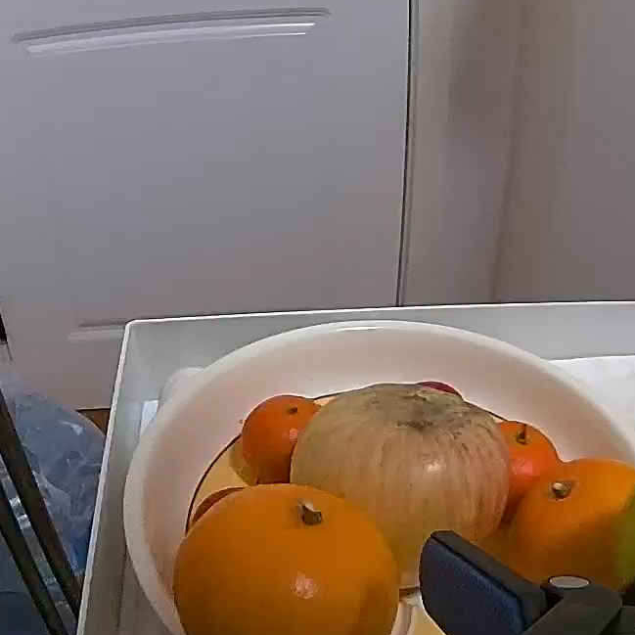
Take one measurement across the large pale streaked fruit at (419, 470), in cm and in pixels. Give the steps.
Physical span: about 6.7 cm
Edges: (336, 395), (490, 535)
Span in pixels = sqrt((490 - 336)^2 + (535 - 395)^2) = 208 px
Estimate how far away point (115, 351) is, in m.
1.391
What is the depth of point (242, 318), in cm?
32.4
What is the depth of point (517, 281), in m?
1.194
